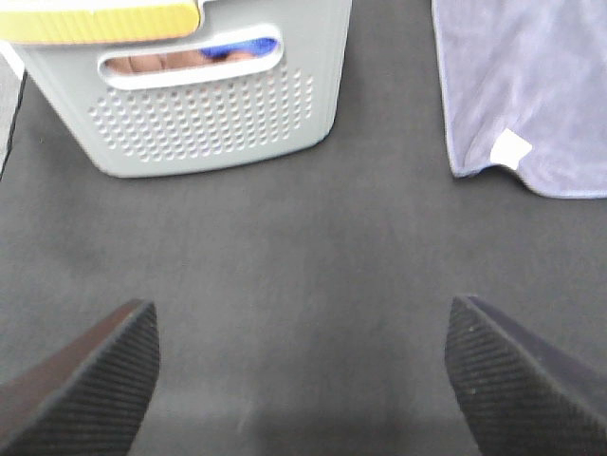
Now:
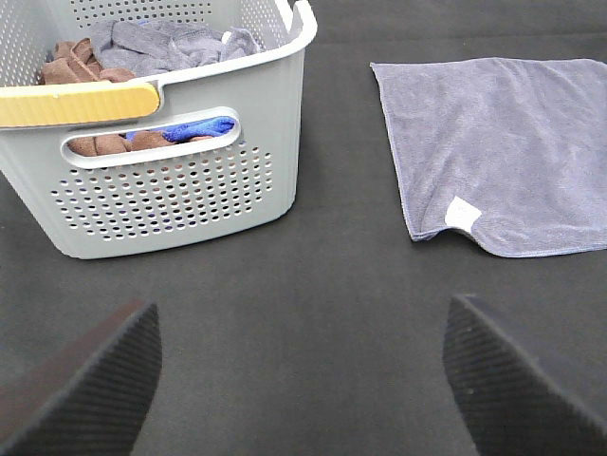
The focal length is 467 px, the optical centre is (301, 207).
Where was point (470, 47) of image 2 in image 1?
out of view
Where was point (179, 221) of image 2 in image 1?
[216, 145]
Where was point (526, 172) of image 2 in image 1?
[585, 103]
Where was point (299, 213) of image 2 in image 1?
[337, 138]
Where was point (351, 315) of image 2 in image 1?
[384, 248]
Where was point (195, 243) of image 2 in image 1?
[232, 167]
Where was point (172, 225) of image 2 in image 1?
[208, 149]
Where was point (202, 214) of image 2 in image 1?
[239, 138]
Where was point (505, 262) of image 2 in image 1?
[549, 202]
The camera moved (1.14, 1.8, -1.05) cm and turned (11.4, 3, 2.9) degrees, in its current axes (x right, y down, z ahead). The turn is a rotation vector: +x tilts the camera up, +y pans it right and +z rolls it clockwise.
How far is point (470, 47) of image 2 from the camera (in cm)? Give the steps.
Same point in image 1: out of view, so can't triangulate
Estimated depth ≈ 69.1 cm
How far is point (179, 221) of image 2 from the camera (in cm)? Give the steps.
Same point in image 1: (216, 145)
Lens distortion: small
Without the rotation = (216, 145) rotated by (-11.4, -3, -2.9) degrees = (190, 243)
Shift in y = 243 − 221 = 22 px
Pixels from centre = 243 − 207 = 36 px
Depth = (focal length × move down − pixels from centre × move ahead) ÷ shift = (467 × 1.8 − 36 × (-1.05)) ÷ 22 = (840.6 − (-37.8)) ÷ 22 = 878.4 ÷ 22 = 39.9 cm
